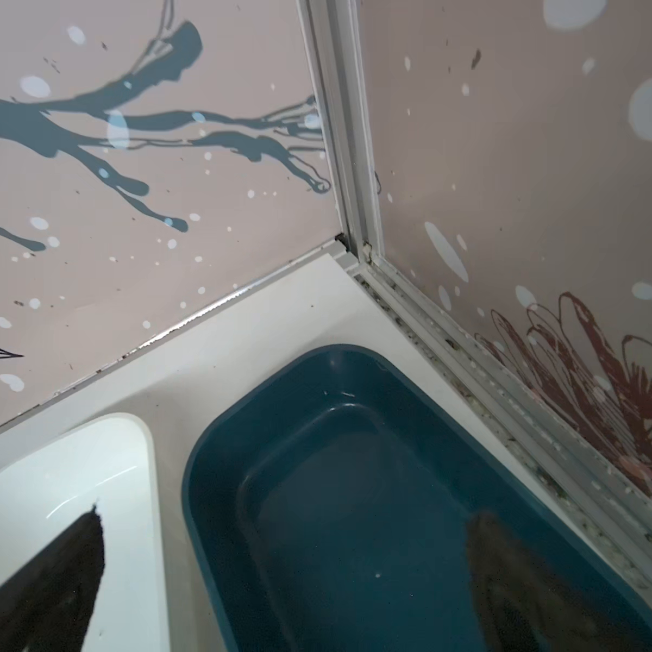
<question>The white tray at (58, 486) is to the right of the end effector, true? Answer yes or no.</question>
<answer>No.</answer>
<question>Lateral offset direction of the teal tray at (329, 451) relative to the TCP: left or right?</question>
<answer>Easy: right.</answer>
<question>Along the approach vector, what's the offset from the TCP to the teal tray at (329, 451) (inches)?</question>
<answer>Around 6.3 in forward.</answer>
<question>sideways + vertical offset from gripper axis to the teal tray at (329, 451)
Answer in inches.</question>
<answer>The alignment correction needed for the teal tray at (329, 451) in the end effector's frame is 1.4 in right and 5.2 in down.</answer>
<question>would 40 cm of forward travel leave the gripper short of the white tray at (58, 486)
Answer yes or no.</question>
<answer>No.</answer>
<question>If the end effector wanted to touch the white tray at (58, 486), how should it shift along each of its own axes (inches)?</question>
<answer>You'd move 7.6 in left, 6.6 in down and 6.2 in forward.</answer>
